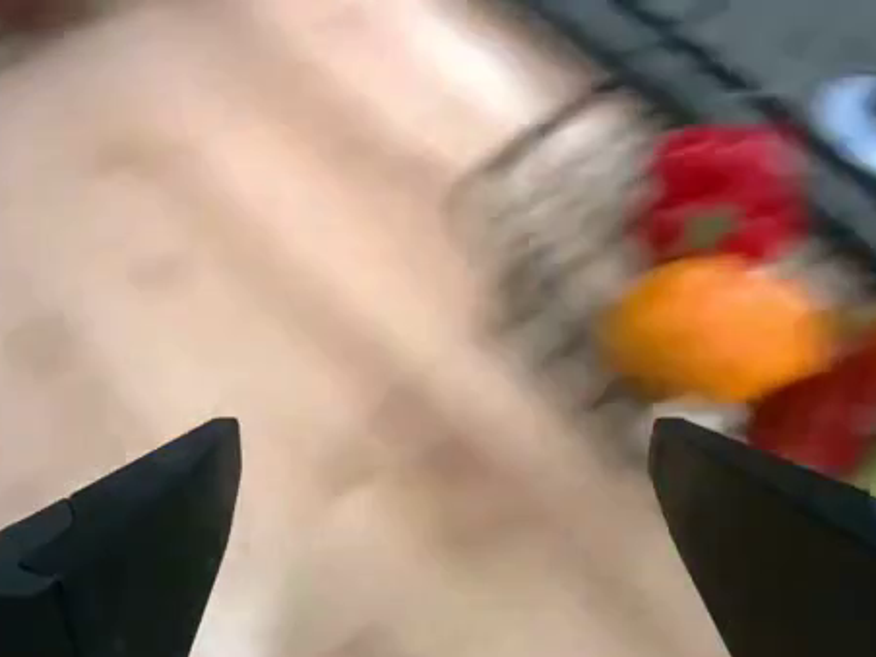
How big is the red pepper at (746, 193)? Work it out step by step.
Actual size ≈ 6.6 cm
Opposite edges: (653, 195), (802, 192)
Size in pixels = √((802 - 653)² + (195 - 192)²) = 149 px
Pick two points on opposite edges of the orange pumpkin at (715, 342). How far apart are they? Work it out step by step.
Actual size ≈ 6.3 cm
Opposite edges: (715, 256), (715, 398)
Size in pixels = 398 - 256 = 142 px
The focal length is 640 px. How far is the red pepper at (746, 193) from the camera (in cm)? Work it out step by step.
Distance from the camera = focal length × actual size / size in pixels = 640 × 6.6 / 149 = 28.3 cm
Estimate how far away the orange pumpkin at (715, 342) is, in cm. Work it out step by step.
Distance from the camera = focal length × actual size / size in pixels = 640 × 6.3 / 142 = 28.4 cm
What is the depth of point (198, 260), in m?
0.332
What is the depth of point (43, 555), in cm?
6.2
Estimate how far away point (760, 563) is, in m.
0.080
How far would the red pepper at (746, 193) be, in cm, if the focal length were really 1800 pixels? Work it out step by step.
Distance from the camera = focal length × actual size / size in pixels = 1800 × 6.6 / 149 = 79.7 cm
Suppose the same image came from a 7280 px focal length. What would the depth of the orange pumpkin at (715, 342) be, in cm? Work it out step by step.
Distance from the camera = focal length × actual size / size in pixels = 7280 × 6.3 / 142 = 323.0 cm
